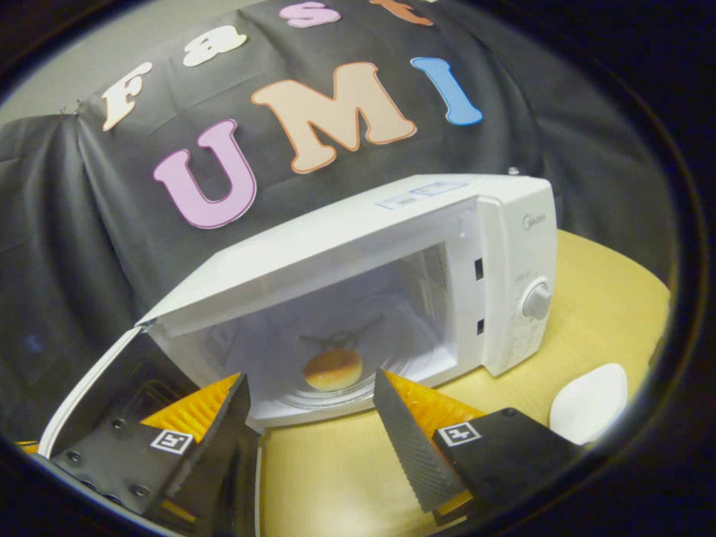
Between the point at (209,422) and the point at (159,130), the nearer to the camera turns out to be the point at (209,422).
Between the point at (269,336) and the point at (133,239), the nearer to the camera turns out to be the point at (269,336).
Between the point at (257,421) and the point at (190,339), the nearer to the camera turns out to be the point at (190,339).
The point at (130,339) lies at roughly 5.5 inches from the camera.
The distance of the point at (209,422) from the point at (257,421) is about 10.1 inches.
